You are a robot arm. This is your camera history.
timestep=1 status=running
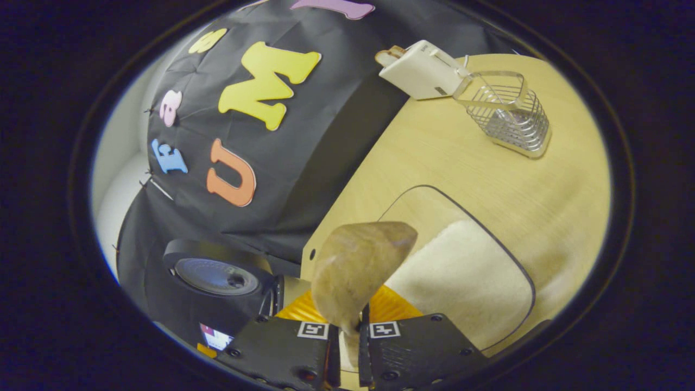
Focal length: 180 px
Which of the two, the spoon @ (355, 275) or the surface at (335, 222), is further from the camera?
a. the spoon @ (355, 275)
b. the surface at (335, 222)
b.
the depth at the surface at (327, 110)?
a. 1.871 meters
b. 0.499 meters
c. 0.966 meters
b.
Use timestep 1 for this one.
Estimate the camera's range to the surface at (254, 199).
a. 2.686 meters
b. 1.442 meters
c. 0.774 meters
c.
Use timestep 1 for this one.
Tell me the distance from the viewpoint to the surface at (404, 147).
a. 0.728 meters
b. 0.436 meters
b.
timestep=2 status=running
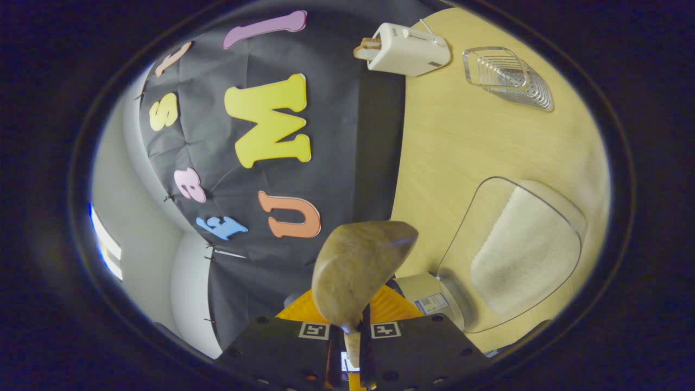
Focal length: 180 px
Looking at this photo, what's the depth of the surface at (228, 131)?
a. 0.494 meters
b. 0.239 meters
a.
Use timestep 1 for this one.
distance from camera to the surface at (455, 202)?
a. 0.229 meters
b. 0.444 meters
a.
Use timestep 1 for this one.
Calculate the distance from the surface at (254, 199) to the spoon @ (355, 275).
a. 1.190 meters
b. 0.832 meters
b.
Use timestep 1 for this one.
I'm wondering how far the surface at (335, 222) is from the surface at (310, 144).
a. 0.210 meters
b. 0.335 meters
b.
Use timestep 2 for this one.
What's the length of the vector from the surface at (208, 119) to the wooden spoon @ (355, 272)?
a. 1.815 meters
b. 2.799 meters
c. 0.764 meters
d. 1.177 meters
c.
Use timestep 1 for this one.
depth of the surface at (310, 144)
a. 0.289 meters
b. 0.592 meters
b.
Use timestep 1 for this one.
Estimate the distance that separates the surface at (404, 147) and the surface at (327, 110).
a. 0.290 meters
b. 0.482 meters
a.
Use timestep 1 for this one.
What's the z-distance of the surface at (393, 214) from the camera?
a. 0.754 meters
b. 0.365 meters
b.
